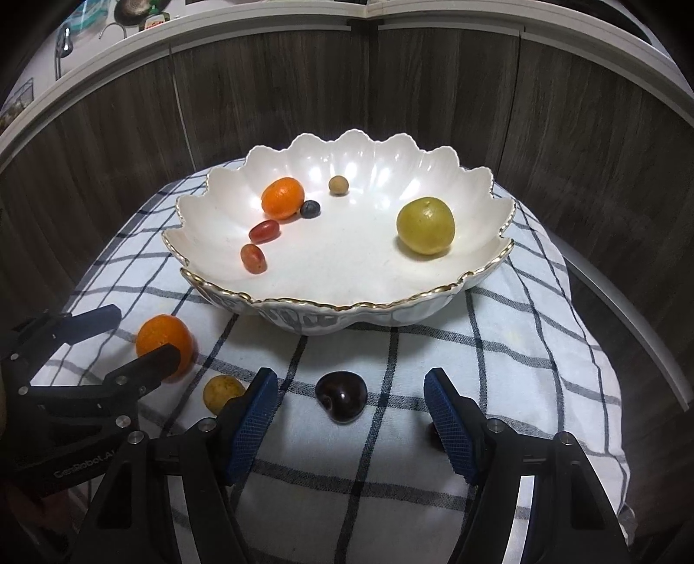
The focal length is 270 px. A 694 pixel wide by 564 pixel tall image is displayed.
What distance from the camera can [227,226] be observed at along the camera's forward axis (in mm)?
237

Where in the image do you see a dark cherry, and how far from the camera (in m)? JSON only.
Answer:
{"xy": [341, 396], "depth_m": 0.130}

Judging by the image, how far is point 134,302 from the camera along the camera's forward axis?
0.198 metres

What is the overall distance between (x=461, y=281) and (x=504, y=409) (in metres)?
0.085

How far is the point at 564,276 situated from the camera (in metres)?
0.210

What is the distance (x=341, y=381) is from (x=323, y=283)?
0.286 feet

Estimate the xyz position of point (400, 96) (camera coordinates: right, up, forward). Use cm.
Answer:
(10.9, 44.2, 45.9)

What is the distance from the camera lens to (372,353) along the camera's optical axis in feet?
0.554

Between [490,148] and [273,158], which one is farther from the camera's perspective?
[490,148]

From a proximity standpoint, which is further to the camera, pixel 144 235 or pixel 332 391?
pixel 144 235

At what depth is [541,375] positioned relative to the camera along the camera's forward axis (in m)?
0.140

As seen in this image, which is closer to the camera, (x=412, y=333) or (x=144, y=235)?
(x=412, y=333)

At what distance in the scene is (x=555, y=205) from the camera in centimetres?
31.6

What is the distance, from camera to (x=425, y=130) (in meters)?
0.463

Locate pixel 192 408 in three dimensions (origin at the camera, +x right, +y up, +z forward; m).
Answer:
(-0.102, -0.071, 0.140)

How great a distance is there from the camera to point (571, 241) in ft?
1.042

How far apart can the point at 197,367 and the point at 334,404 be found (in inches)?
4.08

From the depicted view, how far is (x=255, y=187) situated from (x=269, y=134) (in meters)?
0.325
